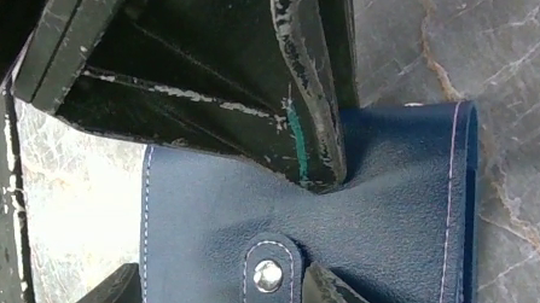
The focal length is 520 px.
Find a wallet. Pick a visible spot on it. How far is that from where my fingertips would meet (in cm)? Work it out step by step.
Where the fingertips would meet: at (221, 273), depth ~ 15.0 cm
Wallet: at (238, 229), depth ~ 16.5 cm
Forward = object depth - fingertip depth = 16.5 - 15.0 = 1.5 cm
Right of the fingertips ~ 0.5 cm
Down from the fingertips ~ -1.2 cm
Distance = sqrt(forward**2 + right**2 + down**2) = sqrt(1.5**2 + 0.5**2 + (-1.2)**2) = 2.0 cm
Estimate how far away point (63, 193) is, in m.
0.24
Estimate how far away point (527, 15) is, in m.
0.14
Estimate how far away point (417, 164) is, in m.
0.14
